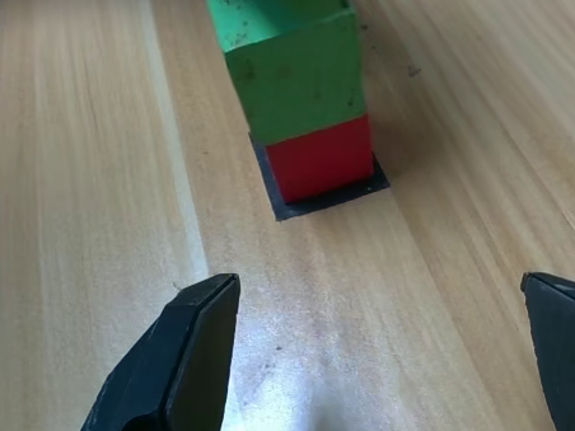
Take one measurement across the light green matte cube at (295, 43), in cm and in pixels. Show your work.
True span: about 3.7 cm
Edges: (227, 63), (357, 26)
Span in pixels = sqrt((357 - 227)^2 + (63 - 26)^2) = 135 px
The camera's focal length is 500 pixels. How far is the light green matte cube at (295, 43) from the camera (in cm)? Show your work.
Distance = focal length * true span / span in pixels = 500 * 3.7 / 135 = 13.7 cm
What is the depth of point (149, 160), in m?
0.225
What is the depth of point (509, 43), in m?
0.229
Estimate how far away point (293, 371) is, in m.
0.171
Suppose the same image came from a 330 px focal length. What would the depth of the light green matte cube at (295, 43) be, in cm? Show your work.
Distance = focal length * true span / span in pixels = 330 * 3.7 / 135 = 9.0 cm
